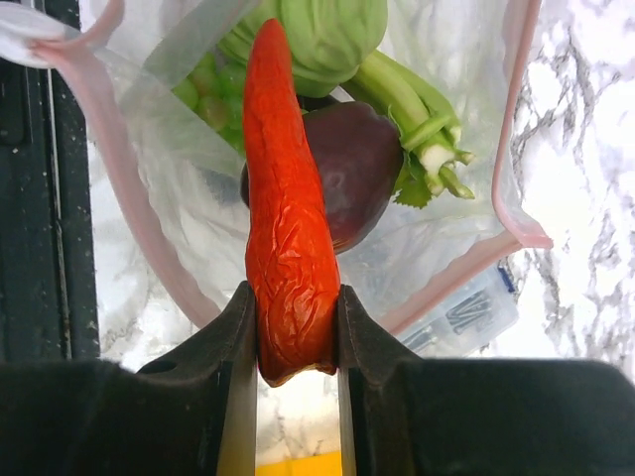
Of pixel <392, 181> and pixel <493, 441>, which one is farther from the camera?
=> Pixel <392, 181>
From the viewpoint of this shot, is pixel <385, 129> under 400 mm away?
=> Yes
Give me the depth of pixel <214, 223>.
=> 354 mm
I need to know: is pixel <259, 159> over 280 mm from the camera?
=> No
